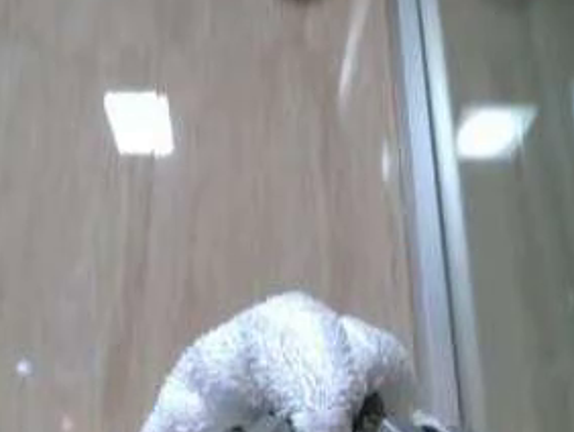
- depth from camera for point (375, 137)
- About 66.7cm
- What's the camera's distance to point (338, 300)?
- About 61.4cm
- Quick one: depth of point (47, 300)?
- About 61.0cm
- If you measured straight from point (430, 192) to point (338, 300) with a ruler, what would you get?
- About 11.6cm
